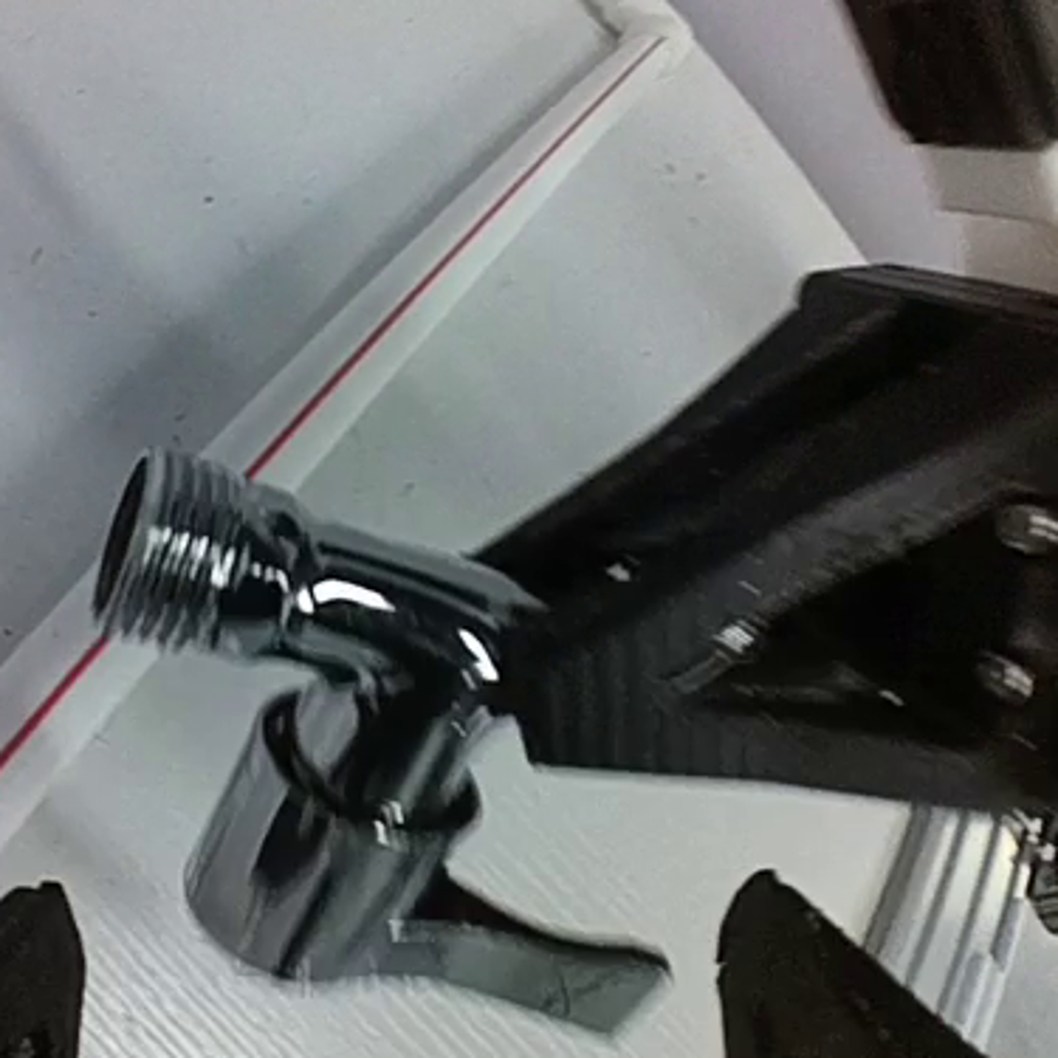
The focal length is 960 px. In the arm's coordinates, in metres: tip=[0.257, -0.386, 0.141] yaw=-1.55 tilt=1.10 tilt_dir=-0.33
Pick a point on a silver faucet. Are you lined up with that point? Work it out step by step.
Silver faucet: at (311, 737)
Spot straight below the gripper: (356, 940)
Error right in the picture ≈ -0.011 m
Error up in the picture ≈ 0.023 m
Picture right, in the arm's axes = (cos(yaw), sin(yaw)) = (cos(-1.55), sin(-1.55)) = (0.021, -1.000)
Picture up, in the arm's axes = (-sin(yaw), cos(yaw)) = (1.000, 0.021)
Move = error right × picture right + error up × picture up = -0.011 × (0.021, -1.000) + 0.023 × (1.000, 0.021) = (0.023, 0.011) m
Goal = tip + move = (0.257, -0.386) + (0.023, 0.011) = (0.280, -0.375) m
Distance to move = √(0.023² + 0.011²) = 0.025 m
Lined up (within 0.02 m)? 0.025 ≥ 0.02, so no
